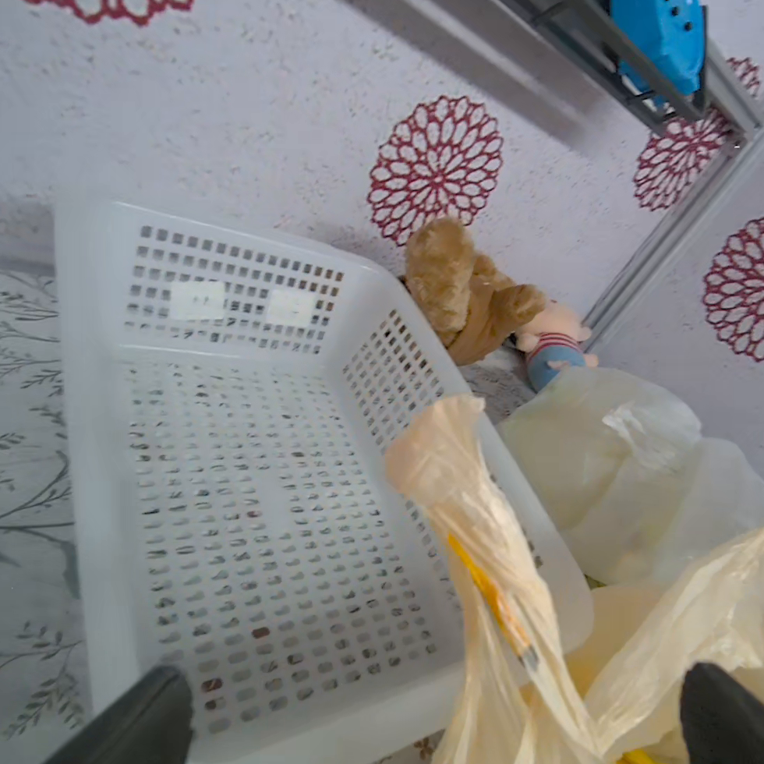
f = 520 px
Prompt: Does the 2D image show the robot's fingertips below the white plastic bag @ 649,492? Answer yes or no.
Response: Yes.

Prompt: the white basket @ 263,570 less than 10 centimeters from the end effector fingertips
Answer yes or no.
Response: No.

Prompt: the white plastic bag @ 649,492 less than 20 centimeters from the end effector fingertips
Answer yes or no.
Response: No.

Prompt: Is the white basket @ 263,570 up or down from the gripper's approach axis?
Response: Down.

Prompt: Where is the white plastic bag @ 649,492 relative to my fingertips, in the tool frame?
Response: Right by 17.6 centimeters, down by 19.0 centimeters, forward by 31.0 centimeters.

